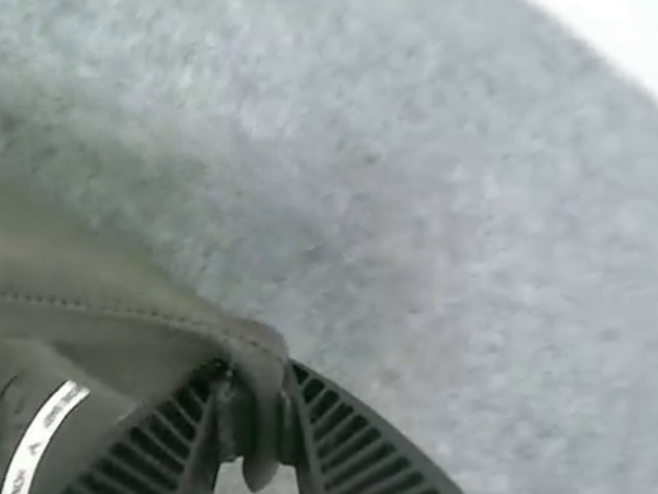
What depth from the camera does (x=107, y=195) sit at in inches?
11.86

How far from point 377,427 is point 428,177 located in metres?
0.29

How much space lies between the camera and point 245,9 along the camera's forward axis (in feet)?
1.12

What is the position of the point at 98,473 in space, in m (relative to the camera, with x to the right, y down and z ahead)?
(-0.032, 0.031, 0.092)

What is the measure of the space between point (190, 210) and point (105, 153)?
45 millimetres

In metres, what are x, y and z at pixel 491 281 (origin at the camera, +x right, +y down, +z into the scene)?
(0.096, 0.020, 0.401)

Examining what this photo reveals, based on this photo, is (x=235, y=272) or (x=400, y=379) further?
(x=400, y=379)

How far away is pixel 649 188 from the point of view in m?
0.47

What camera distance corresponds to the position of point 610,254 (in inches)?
17.63

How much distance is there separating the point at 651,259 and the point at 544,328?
0.353 ft

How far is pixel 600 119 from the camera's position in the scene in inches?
17.88

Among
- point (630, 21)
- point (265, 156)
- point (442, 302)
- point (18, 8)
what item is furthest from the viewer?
point (630, 21)

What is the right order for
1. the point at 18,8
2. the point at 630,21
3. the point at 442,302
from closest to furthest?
the point at 18,8 → the point at 442,302 → the point at 630,21

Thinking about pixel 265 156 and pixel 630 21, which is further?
pixel 630 21

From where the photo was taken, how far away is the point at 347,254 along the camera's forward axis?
35.7cm

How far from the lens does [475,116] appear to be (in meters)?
0.41

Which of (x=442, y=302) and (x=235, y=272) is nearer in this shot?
(x=235, y=272)

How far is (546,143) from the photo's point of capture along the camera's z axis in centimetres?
43.0

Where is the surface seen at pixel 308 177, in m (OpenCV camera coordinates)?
(-0.011, -0.036, 0.350)

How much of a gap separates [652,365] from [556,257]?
0.11 meters

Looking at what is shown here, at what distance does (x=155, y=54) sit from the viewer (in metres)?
0.32

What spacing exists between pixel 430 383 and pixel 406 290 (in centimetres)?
5.3

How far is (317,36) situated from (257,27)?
34mm
